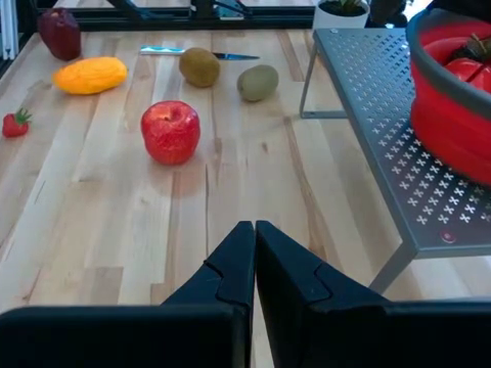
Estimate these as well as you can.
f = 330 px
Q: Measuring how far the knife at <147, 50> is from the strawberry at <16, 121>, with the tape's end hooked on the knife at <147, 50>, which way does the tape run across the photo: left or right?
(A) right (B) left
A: (B)
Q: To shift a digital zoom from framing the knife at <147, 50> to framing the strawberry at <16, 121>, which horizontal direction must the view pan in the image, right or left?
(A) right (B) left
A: (B)
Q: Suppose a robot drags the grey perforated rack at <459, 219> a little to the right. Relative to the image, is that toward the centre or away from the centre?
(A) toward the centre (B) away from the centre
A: (B)
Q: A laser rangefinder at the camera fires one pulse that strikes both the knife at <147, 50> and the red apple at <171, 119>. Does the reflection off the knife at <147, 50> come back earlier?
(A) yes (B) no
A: (B)
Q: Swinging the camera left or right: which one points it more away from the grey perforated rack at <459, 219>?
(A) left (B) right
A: (A)
